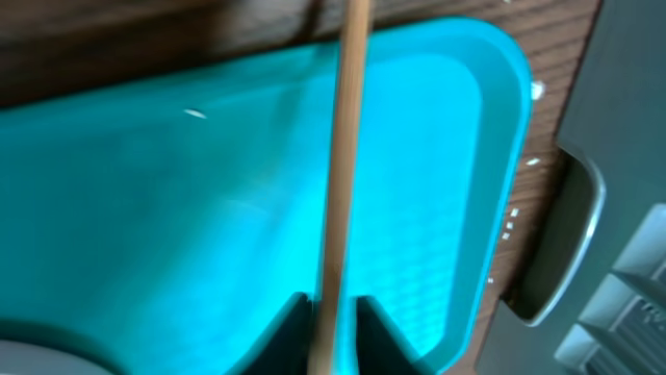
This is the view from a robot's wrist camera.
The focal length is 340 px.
[INFO] pixel (405, 339) depth: 27.1 centimetres
[INFO] farther of pixel (532, 285) and pixel (496, 339): Pixel (496, 339)
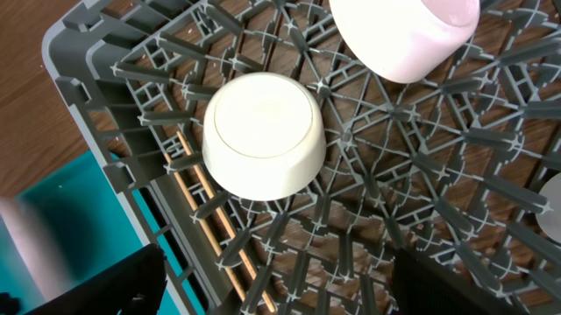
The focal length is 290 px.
[INFO] pixel (468, 93) depth: 27.0 centimetres
[INFO] farther of pixel (301, 143) and pixel (510, 221): Pixel (510, 221)
